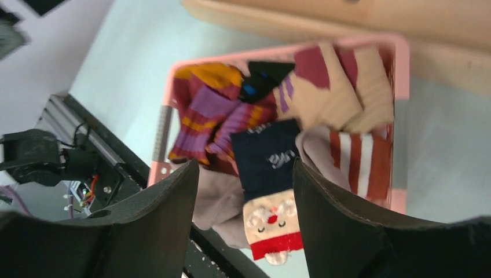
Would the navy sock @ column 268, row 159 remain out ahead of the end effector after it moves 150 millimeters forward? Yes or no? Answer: no
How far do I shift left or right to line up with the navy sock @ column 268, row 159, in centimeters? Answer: right 2.4
